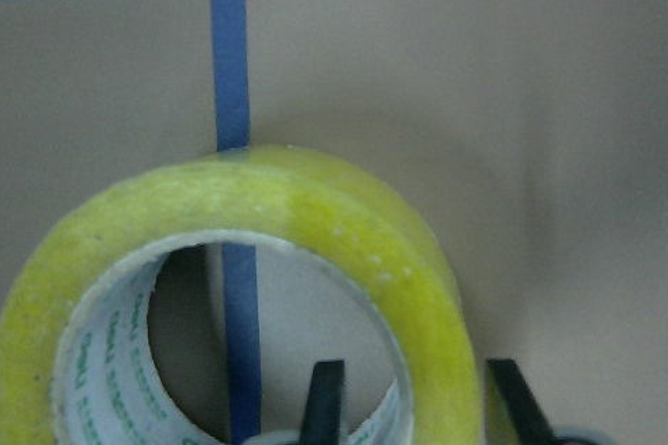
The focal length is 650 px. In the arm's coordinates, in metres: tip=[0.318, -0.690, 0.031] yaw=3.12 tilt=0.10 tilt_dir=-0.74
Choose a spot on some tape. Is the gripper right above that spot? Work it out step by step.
Tape: at (83, 410)
Going straight down, the gripper lands at: (415, 401)
Gap right in the image ≈ -0.078 m
Gap up in the image ≈ 0.002 m
Image right, in the arm's axes = (cos(yaw), sin(yaw)) = (cos(3.12), sin(3.12)) = (-1.000, 0.022)
Image up, in the arm's axes = (-sin(yaw), cos(yaw)) = (-0.022, -1.000)
Move = gap right × image right + gap up × image up = -0.078 × (-1.000, 0.022) + 0.002 × (-0.022, -1.000) = (0.078, -0.004) m
New position = tip + move = (0.318, -0.690) + (0.078, -0.004) = (0.396, -0.694) m
Length of the move = √(0.078² + (-0.004)²) = 0.078 m
Lined up (within 0.02 m)? 0.078 ≥ 0.02, so no
